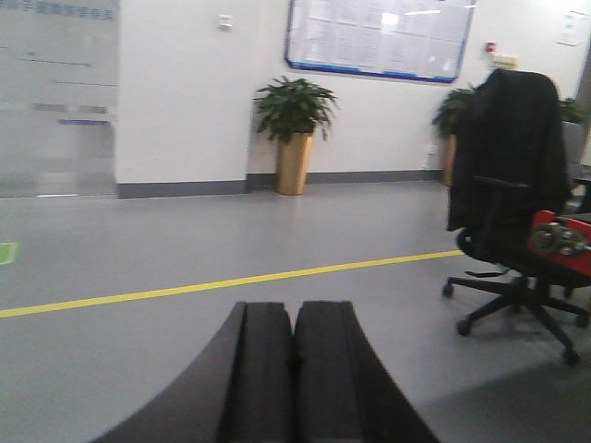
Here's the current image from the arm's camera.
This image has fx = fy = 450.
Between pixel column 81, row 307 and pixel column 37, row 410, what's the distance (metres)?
The distance is about 0.5 m.
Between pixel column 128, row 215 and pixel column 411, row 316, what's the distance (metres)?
The distance is about 1.9 m.
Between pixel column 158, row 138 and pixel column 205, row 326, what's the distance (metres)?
The distance is about 1.7 m.
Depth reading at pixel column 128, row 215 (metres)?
Around 2.9 m.
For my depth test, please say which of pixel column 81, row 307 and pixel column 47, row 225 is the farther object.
That would be pixel column 47, row 225.
